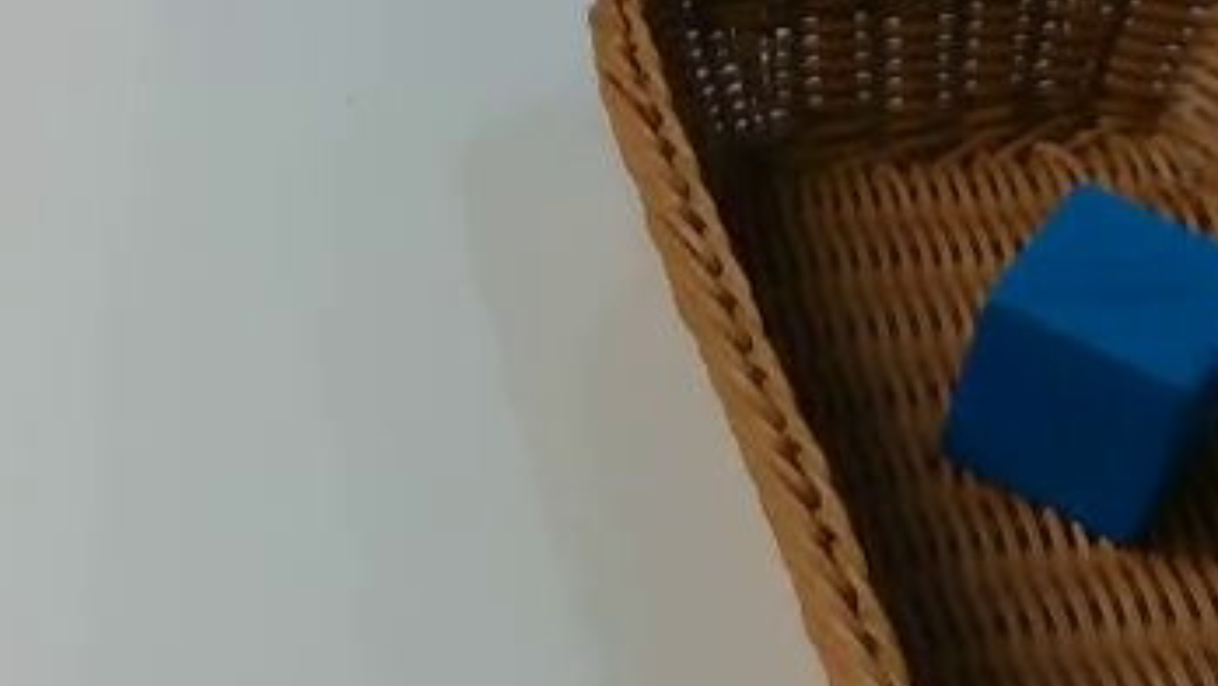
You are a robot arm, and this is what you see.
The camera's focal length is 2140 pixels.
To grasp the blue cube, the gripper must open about 5 cm.
